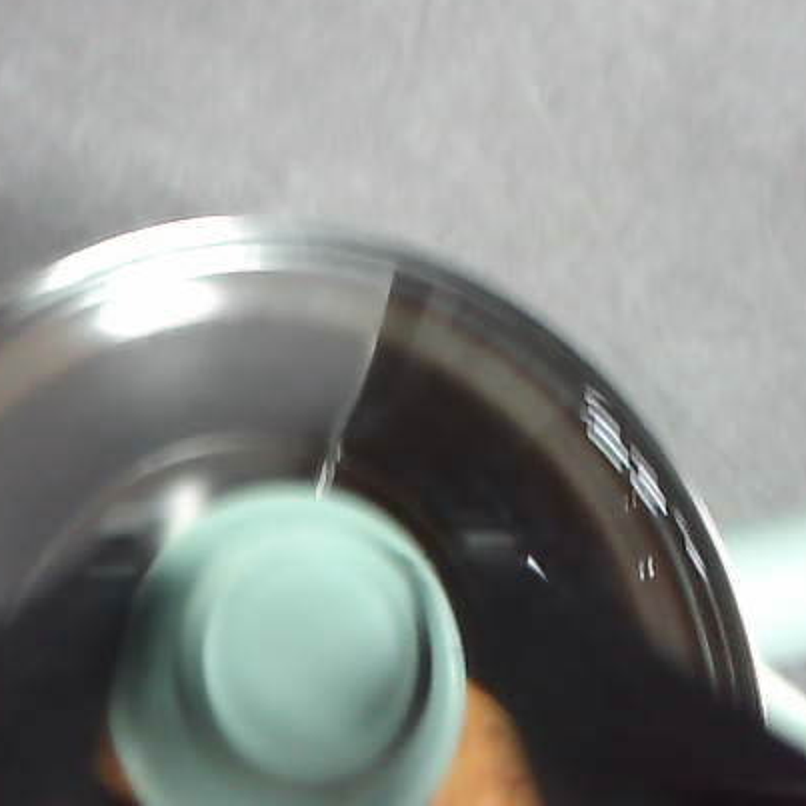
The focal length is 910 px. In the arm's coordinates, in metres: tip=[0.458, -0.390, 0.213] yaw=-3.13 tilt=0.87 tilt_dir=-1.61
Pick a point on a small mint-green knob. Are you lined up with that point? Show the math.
Small mint-green knob: at (303, 645)
Spot straight below the gripper: (314, 545)
Offset right in the image ≈ -0.002 m
Offset up in the image ≈ -0.014 m
Image right, in the arm's axes = (cos(yaw), sin(yaw)) = (cos(-3.13), sin(-3.13)) = (-1.000, -0.012)
Image up, in the arm's axes = (-sin(yaw), cos(yaw)) = (0.012, -1.000)
Move = offset right * image right + offset up * image up = -0.002 * (-1.000, -0.012) + (-0.014) * (0.012, -1.000) = (0.002, 0.014) m
New position = tip + move = (0.458, -0.390) + (0.002, 0.014) = (0.460, -0.376) m
Distance to move = sqrt(0.002^2 + 0.014^2) = 0.014 m
Lined up (within 0.02 m)? 0.014 < 0.02, so yes
